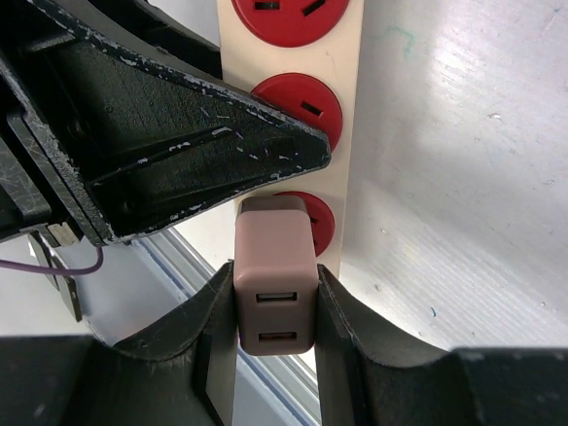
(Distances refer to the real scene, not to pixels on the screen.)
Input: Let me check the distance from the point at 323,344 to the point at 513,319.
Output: roughly 13.3cm
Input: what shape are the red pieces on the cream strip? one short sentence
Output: The red pieces are round.
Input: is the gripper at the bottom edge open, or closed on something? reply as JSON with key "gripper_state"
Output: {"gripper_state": "closed"}
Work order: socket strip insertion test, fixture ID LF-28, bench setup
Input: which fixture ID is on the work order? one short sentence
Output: The fixture ID is LF-28.
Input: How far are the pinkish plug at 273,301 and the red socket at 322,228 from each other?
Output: roughly 4.8cm
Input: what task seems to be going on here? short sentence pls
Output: The robot seems to be plugging a pinkish block into, or unplugging it from, a red socket on a cream strip.
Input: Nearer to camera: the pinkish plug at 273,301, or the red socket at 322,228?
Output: the pinkish plug
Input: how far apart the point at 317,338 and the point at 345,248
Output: roughly 14.0cm
